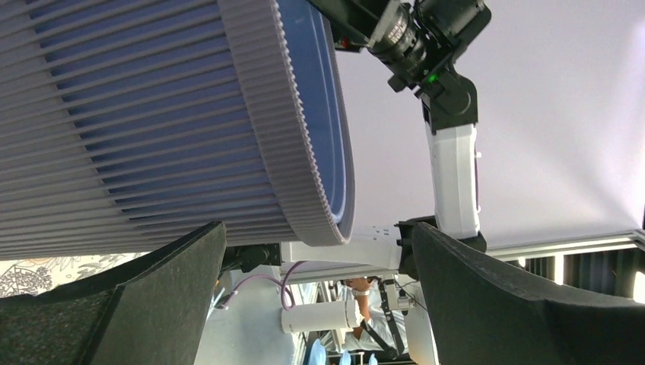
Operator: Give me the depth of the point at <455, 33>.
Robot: 37.5 centimetres.
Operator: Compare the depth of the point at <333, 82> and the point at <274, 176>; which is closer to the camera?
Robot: The point at <274, 176>.
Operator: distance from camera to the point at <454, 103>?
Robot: 39.4 centimetres.
